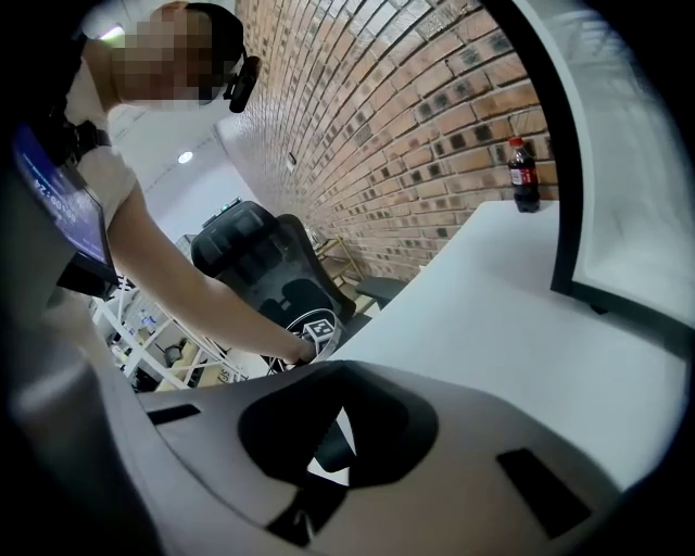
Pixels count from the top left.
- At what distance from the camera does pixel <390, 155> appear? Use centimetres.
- About 51.5 centimetres.
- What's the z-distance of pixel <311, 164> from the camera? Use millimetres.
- Its depth is about 970 millimetres.
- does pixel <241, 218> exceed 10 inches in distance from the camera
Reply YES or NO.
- YES
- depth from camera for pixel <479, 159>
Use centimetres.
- It's about 29.9 centimetres away.
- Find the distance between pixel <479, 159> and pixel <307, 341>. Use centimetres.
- Close to 63.1 centimetres.
